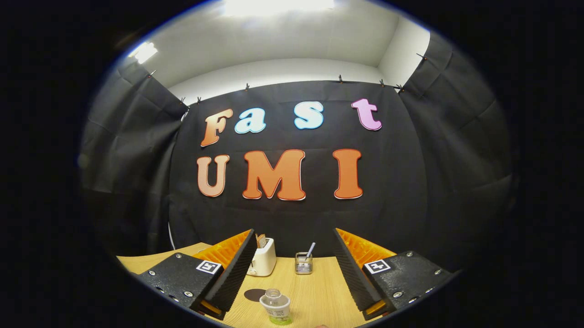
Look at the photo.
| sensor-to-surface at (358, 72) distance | 1424 mm |
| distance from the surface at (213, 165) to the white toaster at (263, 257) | 636 mm |
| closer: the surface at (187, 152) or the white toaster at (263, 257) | the white toaster at (263, 257) |
